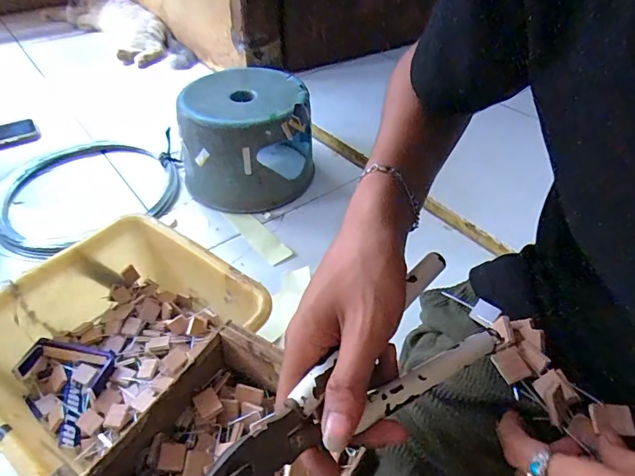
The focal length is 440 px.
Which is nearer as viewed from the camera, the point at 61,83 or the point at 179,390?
the point at 179,390

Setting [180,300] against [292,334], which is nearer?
[292,334]

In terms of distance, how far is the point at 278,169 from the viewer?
2.409 ft

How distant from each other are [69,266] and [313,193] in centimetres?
43.0

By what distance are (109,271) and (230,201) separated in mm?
245

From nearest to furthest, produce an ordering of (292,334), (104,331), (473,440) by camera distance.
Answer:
(292,334), (473,440), (104,331)

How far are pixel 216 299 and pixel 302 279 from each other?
0.494 ft

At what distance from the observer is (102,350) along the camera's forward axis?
1.610 ft

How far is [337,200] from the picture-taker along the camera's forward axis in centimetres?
80.5

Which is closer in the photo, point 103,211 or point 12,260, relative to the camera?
point 12,260

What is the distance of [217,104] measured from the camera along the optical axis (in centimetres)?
69.0

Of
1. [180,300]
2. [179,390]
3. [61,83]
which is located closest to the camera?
[179,390]

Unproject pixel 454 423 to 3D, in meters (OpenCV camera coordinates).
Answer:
(0.098, 0.134, 0.317)

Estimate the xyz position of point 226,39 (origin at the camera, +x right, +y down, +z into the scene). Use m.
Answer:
(-0.220, -0.477, 1.049)

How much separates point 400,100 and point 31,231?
1592 millimetres

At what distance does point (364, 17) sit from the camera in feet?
4.228

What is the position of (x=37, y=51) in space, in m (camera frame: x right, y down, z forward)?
(-0.750, -0.499, 1.134)

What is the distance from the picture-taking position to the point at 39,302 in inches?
19.57

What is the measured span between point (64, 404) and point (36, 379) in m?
0.064

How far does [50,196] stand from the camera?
1.437 metres

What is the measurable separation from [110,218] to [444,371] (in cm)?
130.2

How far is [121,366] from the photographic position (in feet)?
1.609

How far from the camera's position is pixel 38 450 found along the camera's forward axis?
0.374 metres
